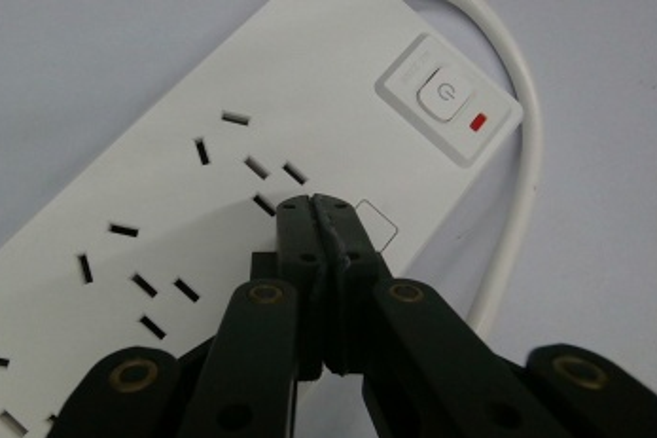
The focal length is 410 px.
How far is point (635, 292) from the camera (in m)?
0.15
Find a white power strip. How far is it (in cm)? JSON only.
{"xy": [324, 107], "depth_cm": 12.3}
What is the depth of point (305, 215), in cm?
9.4
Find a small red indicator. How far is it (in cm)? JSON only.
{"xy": [479, 118], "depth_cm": 12.8}
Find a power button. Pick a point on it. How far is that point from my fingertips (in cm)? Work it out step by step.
Where the fingertips would meet: pixel (319, 255), depth: about 11.4 cm
Power button: pixel (443, 93), depth: about 12.7 cm
Forward = object depth - fingertip depth = 12.7 - 11.4 = 1.3 cm
Right of the fingertips: about 4.0 cm
Down from the fingertips: about -4.9 cm
Distance = sqrt(forward^2 + right^2 + down^2) = sqrt(1.3^2 + 4.0^2 + (-4.9)^2) = 6.5 cm
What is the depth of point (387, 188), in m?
0.12
